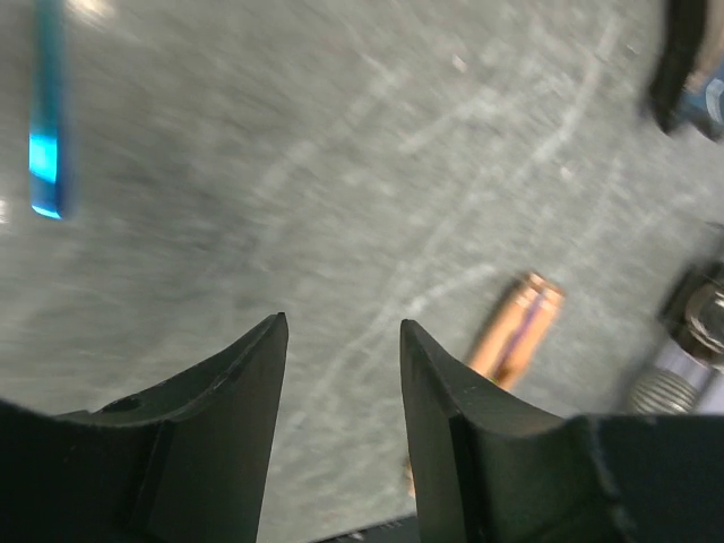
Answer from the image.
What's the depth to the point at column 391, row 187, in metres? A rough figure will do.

About 0.29 m

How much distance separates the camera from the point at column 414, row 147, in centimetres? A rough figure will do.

About 29 cm

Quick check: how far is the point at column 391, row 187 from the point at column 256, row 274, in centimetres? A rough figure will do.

About 11 cm

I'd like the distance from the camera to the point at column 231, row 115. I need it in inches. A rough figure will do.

About 9 in

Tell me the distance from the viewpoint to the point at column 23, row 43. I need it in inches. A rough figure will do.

About 7 in

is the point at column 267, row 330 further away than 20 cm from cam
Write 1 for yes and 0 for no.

0

